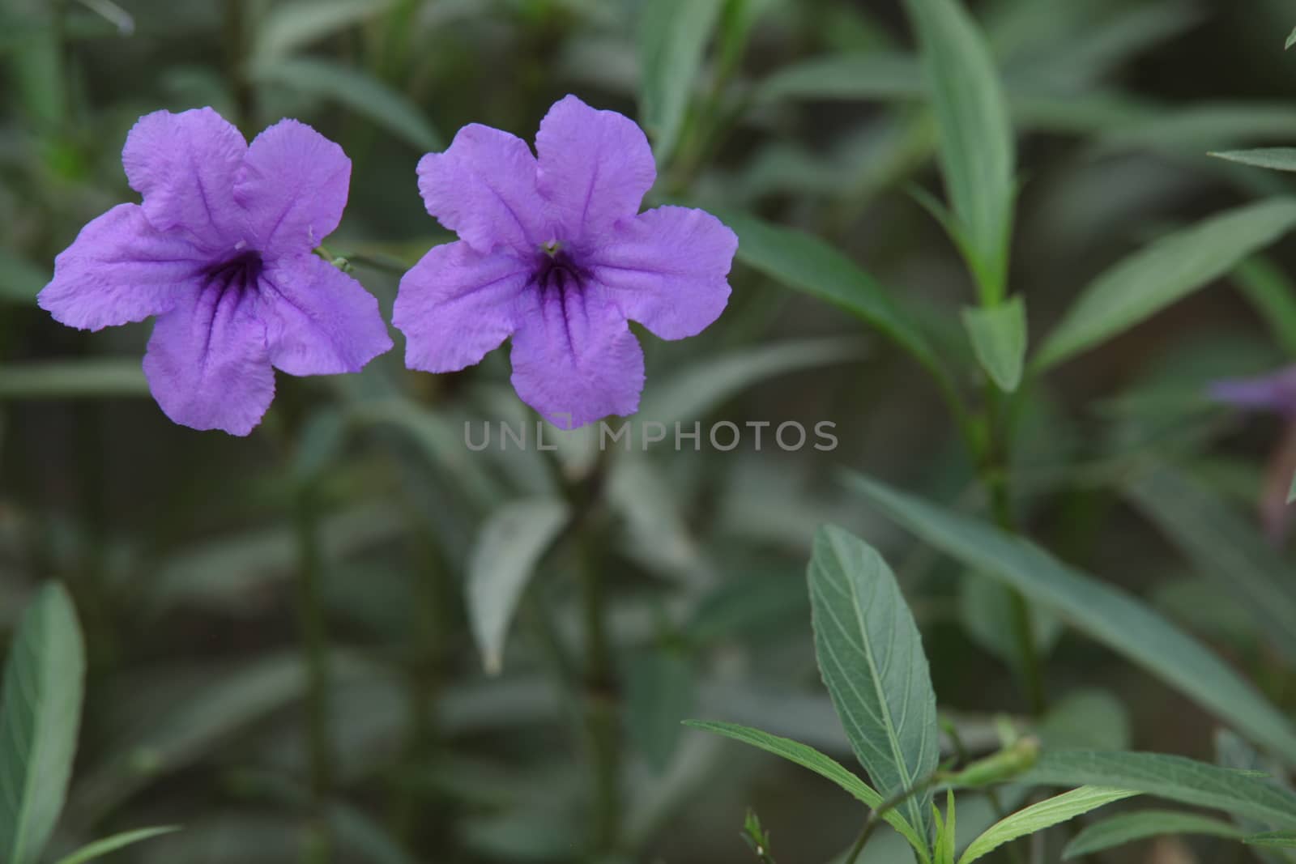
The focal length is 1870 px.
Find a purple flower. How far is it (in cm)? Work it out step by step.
Position in the image: (223, 266)
Opposite edges: (153, 112), (272, 397)
Apparent span = sqrt((272 - 153)^2 + (397 - 112)^2) = 309 px
True span ≈ 4.2 cm
Depth = focal length * true span / apparent span = 1870 * 4.2 / 309 = 25.4 cm
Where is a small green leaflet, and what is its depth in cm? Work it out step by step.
Position in the image: (875, 669)
Opposite edges: (831, 526), (924, 835)
Apparent span = sqrt((924 - 831)^2 + (835 - 526)^2) = 323 px
True span ≈ 4.6 cm
Depth = focal length * true span / apparent span = 1870 * 4.6 / 323 = 26.6 cm
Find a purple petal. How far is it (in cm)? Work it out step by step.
Position in the image: (120, 272)
Opposite edges: (36, 300), (193, 245)
Apparent span = sqrt((193 - 36)^2 + (300 - 245)^2) = 166 px
True span ≈ 2.3 cm
Depth = focal length * true span / apparent span = 1870 * 2.3 / 166 = 25.9 cm
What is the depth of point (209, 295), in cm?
26.2
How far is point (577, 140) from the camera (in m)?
0.251
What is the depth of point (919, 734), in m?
0.261
